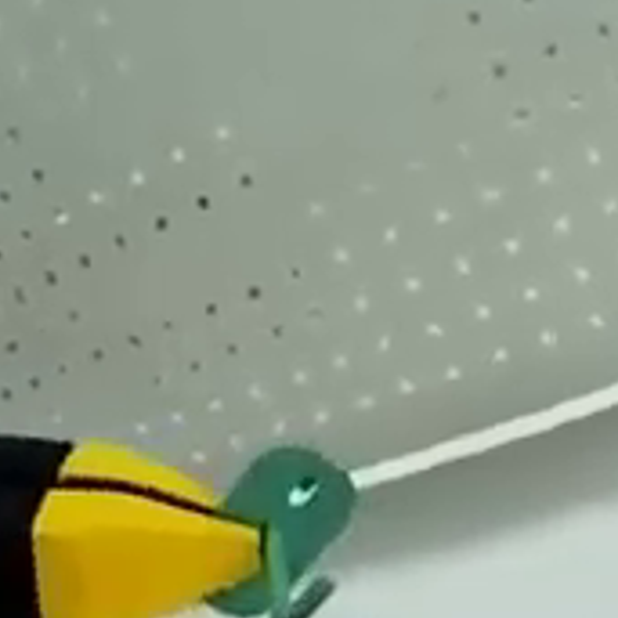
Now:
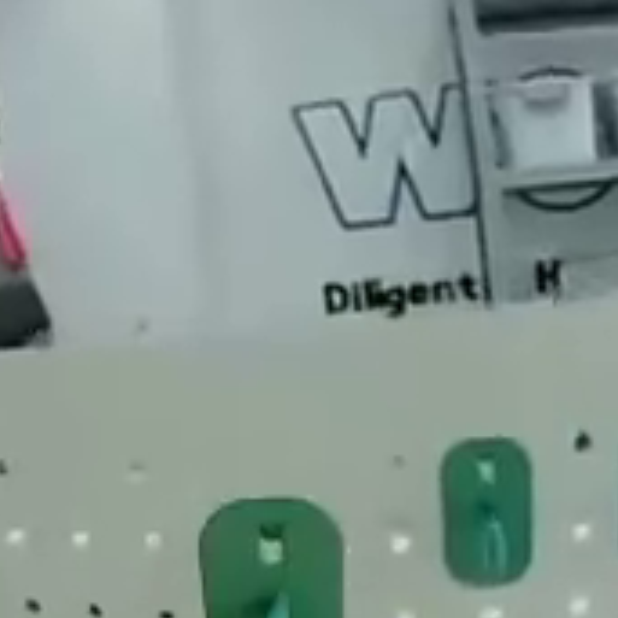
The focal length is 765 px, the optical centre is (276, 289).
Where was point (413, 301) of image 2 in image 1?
hidden
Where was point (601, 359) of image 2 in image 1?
out of view
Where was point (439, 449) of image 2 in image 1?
out of view
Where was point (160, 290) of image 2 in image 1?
hidden
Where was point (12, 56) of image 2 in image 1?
out of view
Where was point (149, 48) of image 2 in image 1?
out of view
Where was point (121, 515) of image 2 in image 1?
out of view
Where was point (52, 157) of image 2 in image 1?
hidden
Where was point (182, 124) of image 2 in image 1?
out of view
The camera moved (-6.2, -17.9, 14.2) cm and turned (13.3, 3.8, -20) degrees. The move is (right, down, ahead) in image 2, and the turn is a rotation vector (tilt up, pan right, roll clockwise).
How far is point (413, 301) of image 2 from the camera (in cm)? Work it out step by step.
Same point in image 1: hidden, so can't triangulate
Depth ≈ 259.4 cm
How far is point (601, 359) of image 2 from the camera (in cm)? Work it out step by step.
Same point in image 1: out of view, so can't triangulate
Depth ≈ 19.1 cm
